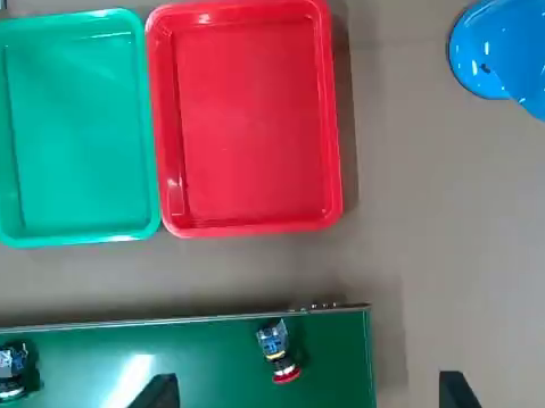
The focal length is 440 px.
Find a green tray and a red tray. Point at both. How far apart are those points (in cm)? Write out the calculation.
Green tray: pixel (60, 82), depth ≈ 66.1 cm
Red tray: pixel (242, 88), depth ≈ 64.3 cm
Gap in the image plane ≈ 28.1 cm
Depth gap = 66.1 - 64.3 = 1.8 cm
Straight-line distance = √(gap in the image plane² + depth gap²) = √(28.1² + 1.8²) = 28.2 cm
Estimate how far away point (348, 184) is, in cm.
64.4
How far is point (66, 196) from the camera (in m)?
0.672
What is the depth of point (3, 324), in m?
0.695
